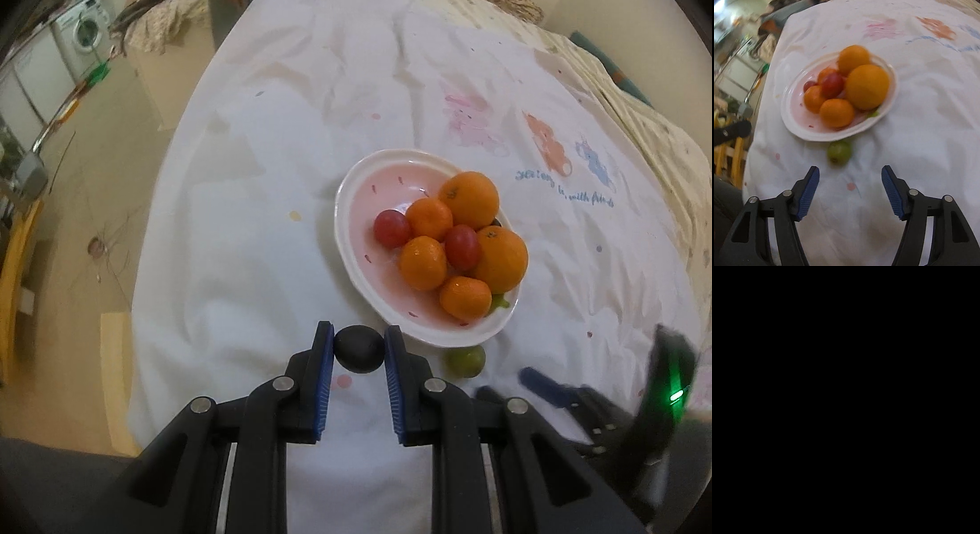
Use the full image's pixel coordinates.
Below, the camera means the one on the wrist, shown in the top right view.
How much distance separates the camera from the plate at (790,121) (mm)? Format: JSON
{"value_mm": 181}
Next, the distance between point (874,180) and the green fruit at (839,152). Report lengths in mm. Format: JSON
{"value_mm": 52}
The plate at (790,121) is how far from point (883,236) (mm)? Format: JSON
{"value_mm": 198}
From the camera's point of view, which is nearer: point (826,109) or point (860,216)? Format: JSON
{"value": "point (860,216)"}
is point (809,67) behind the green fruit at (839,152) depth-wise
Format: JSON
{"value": true}
